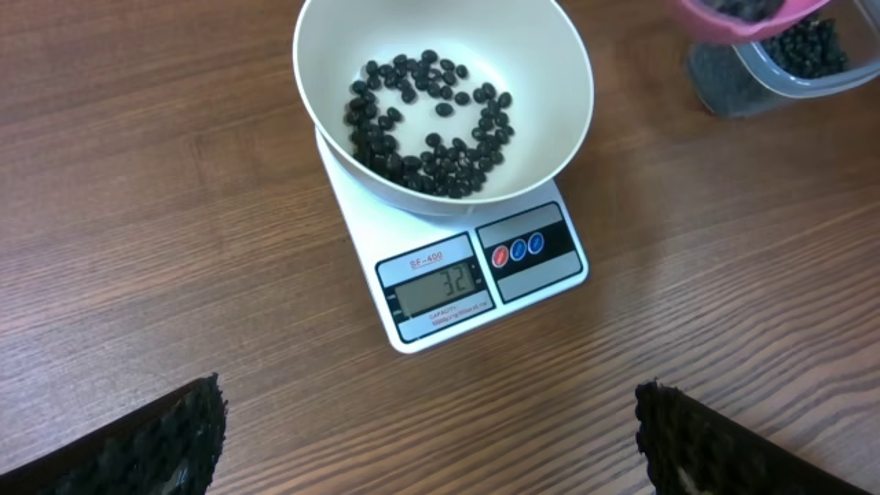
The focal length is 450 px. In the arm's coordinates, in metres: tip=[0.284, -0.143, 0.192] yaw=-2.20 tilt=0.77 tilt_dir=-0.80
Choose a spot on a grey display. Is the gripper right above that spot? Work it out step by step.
Grey display: at (447, 283)
Going straight down, the gripper lands at: (385, 392)
Error right in the picture: about 0.036 m
Error up in the picture: about 0.069 m
Picture right, in the arm's axes = (cos(yaw), sin(yaw)) = (cos(-2.20), sin(-2.20)) = (-0.589, -0.808)
Picture up, in the arm's axes = (-sin(yaw), cos(yaw)) = (0.808, -0.589)
Move = error right * picture right + error up * picture up = 0.036 * (-0.589, -0.808) + 0.069 * (0.808, -0.589) = (0.035, -0.070) m
Goal = tip + move = (0.284, -0.143) + (0.035, -0.070) = (0.319, -0.213) m
Length of the move = sqrt(0.035^2 + (-0.070)^2) = 0.078 m
Lined up (within 0.02 m)? 0.078 >= 0.02, so no
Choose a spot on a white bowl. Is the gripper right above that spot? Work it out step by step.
White bowl: at (514, 41)
Going straight down, the gripper lands at: (385, 392)
Error right in the picture: about 0.072 m
Error up in the picture: about 0.226 m
Picture right, in the arm's axes = (cos(yaw), sin(yaw)) = (cos(-2.20), sin(-2.20)) = (-0.589, -0.808)
Picture up, in the arm's axes = (-sin(yaw), cos(yaw)) = (0.808, -0.589)
Move = error right * picture right + error up * picture up = 0.072 * (-0.589, -0.808) + 0.226 * (0.808, -0.589) = (0.140, -0.191) m
Goal = tip + move = (0.284, -0.143) + (0.140, -0.191) = (0.424, -0.334) m
Length of the move = sqrt(0.140^2 + (-0.191)^2) = 0.237 m
Lined up (within 0.02 m)? 0.237 >= 0.02, so no
